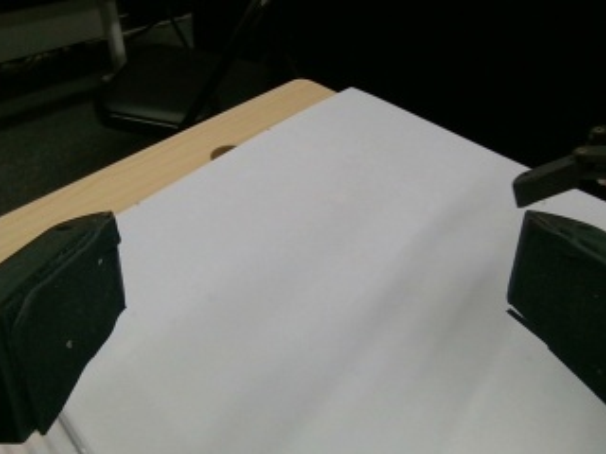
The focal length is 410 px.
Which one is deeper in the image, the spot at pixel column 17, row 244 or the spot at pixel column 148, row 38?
The spot at pixel column 148, row 38.
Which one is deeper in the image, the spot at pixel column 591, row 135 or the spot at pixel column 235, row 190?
The spot at pixel column 235, row 190.
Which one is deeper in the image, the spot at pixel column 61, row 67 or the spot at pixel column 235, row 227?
The spot at pixel column 61, row 67.
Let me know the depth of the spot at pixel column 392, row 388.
12.5 inches.
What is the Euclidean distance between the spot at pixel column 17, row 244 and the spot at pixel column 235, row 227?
8.4 inches.
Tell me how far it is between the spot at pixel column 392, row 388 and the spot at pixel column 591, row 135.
8.8 inches.
